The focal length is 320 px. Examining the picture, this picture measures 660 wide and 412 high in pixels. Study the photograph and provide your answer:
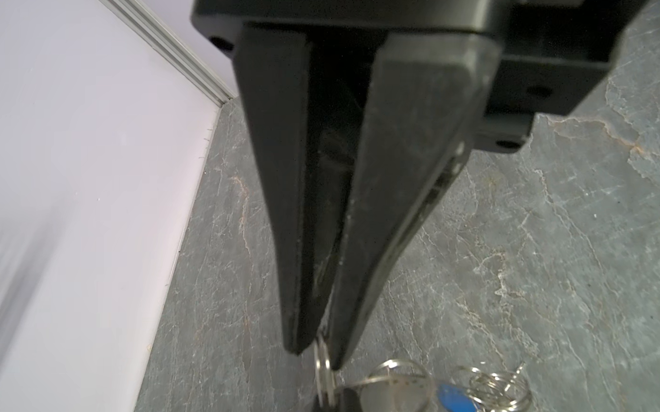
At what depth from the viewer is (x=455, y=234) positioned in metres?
0.308

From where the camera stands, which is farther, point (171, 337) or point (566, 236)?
point (171, 337)

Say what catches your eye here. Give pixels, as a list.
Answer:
- larger ring (395,397)

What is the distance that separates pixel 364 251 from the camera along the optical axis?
0.247 feet

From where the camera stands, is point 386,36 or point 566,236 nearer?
point 386,36

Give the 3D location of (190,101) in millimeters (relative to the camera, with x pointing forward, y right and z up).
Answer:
(723, -308, 214)

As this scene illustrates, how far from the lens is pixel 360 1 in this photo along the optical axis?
0.066 metres

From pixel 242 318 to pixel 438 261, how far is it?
0.262 meters

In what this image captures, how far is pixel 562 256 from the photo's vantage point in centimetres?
25.2

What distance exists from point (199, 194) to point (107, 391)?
333 millimetres

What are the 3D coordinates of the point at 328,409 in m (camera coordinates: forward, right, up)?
(0.079, 0.000, -0.049)

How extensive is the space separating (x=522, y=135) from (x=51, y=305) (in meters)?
0.585

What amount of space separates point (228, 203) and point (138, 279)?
0.196 meters

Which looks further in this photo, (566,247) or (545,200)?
(545,200)

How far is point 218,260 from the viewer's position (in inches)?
19.59

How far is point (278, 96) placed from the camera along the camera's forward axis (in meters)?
0.076

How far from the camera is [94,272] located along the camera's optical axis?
492mm

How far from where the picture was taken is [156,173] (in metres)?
0.619
